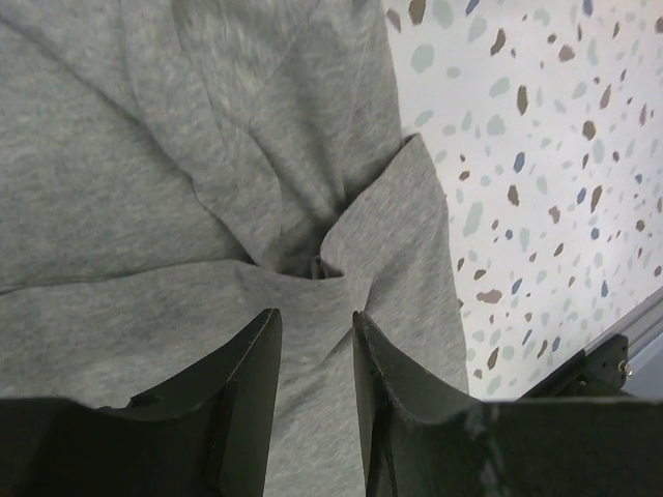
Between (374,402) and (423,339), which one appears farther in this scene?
(423,339)

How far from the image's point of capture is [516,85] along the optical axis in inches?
11.51

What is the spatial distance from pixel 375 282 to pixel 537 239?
0.18 m

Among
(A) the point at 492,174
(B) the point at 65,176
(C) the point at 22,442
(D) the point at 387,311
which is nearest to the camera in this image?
(C) the point at 22,442

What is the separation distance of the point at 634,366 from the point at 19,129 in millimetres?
630

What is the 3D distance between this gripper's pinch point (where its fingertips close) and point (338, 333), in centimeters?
5.9

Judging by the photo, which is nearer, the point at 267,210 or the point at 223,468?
the point at 223,468

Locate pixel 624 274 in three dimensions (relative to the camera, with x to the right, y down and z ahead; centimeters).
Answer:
(31.7, 2.6, 44.2)

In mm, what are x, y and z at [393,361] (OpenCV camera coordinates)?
(13, 26, 95)

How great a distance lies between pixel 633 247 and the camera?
44.1 centimetres

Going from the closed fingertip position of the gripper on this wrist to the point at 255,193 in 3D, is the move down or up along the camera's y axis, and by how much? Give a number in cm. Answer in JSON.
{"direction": "up", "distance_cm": 5.2}

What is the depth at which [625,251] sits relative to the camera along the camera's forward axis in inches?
17.02

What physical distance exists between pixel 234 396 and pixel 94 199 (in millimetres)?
129

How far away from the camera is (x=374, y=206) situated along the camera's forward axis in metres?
0.21

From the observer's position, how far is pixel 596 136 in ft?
1.18

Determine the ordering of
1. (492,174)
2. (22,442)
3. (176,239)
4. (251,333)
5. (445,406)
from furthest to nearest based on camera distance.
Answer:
1. (492,174)
2. (176,239)
3. (251,333)
4. (445,406)
5. (22,442)

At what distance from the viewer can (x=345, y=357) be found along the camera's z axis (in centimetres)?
22.9

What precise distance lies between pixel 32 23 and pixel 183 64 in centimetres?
4.9

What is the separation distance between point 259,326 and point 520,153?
269mm

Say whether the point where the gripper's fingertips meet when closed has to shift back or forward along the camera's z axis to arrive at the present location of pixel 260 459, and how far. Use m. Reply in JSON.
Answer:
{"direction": "back", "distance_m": 0.044}

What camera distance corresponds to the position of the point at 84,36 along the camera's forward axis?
0.14m

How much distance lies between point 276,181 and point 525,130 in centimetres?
21.7

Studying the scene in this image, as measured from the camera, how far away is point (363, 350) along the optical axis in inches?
4.16

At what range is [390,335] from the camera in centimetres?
24.8

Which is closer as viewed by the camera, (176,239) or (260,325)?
(260,325)

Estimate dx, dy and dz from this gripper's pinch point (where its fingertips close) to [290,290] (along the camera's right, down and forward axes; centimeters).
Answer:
(-1.4, -0.7, 3.7)

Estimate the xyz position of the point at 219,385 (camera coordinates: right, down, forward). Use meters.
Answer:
(-0.024, 0.027, 0.080)
